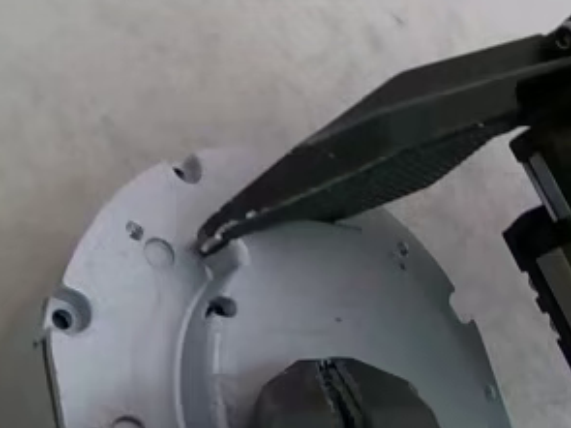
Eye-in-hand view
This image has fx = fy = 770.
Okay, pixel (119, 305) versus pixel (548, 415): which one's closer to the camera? Pixel (119, 305).
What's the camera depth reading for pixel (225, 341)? 0.110 metres.
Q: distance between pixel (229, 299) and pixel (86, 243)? 0.023 metres.
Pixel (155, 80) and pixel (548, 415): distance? 0.140 metres.
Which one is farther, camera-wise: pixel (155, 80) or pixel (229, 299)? Pixel (155, 80).
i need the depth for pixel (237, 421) 0.102 metres.
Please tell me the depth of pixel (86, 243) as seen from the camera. 0.106 metres.
